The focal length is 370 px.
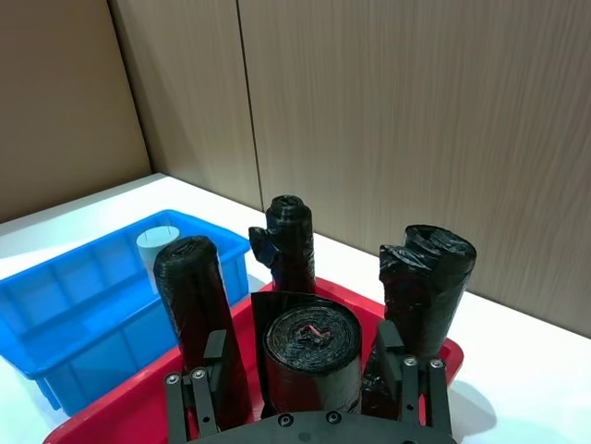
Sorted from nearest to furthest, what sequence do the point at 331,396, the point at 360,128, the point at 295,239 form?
the point at 331,396
the point at 295,239
the point at 360,128

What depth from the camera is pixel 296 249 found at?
0.296 metres

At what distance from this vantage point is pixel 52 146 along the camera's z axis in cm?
73.6

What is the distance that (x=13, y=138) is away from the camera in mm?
686

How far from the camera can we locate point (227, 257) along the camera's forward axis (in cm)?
40.8

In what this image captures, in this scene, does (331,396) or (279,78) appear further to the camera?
(279,78)

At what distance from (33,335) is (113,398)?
23.4 cm

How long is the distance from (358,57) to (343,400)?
375 mm

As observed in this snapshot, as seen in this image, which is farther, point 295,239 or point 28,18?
point 28,18

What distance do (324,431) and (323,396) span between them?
0.164 feet

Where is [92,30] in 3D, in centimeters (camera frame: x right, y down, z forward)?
(-41.2, -39.3, 73.7)

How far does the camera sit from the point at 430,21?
1.148ft

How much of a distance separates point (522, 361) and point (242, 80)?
515mm

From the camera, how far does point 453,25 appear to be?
13.27 inches

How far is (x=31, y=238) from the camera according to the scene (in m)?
0.642

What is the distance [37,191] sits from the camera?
0.737 m

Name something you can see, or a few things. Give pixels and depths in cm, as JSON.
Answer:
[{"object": "black roll", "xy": [313, 348], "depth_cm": 15.9}]

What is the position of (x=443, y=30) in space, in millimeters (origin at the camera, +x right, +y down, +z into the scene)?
(143, -184, 345)
